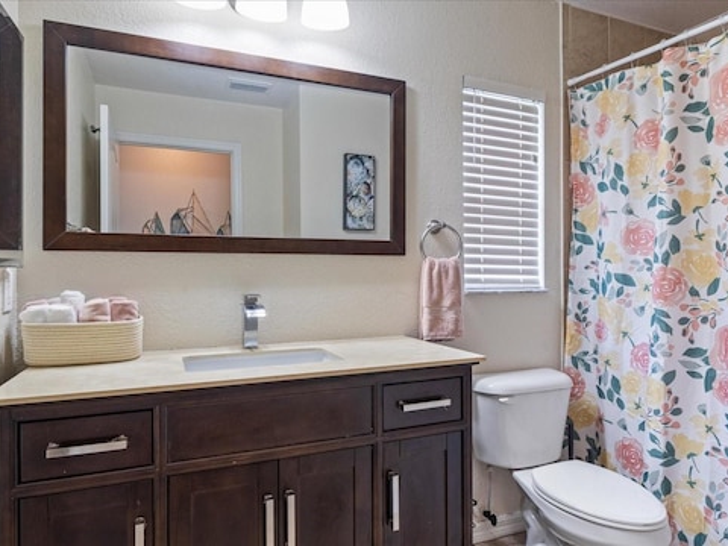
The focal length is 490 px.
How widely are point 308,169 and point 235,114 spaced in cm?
32

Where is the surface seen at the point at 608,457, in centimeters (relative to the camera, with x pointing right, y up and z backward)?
(108, -81, -211)

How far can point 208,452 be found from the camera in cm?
128

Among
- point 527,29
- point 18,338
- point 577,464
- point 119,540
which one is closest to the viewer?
point 119,540

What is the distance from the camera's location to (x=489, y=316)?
7.19 ft

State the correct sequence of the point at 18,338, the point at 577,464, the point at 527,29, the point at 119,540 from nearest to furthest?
the point at 119,540, the point at 18,338, the point at 577,464, the point at 527,29

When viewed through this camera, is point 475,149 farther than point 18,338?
Yes

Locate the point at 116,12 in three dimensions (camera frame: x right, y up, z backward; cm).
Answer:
(-82, 86, -167)

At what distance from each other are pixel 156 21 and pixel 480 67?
1316mm

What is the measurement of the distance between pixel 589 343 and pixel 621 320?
21 centimetres

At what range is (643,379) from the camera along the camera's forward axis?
1.96 meters

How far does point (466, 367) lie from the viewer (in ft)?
5.20

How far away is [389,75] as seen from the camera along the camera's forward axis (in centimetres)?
201

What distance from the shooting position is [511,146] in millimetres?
2237

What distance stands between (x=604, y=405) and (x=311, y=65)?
6.23 ft

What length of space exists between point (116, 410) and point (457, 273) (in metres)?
1.31

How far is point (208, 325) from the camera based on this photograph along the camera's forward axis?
1767 millimetres

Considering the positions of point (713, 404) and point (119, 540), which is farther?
point (713, 404)

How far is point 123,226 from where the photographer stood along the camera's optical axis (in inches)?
65.3

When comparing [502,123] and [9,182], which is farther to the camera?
[502,123]

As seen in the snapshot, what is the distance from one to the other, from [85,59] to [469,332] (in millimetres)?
1750

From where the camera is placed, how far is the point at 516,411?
196 centimetres

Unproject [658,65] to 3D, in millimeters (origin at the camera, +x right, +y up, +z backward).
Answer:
(1175, 824, -1894)
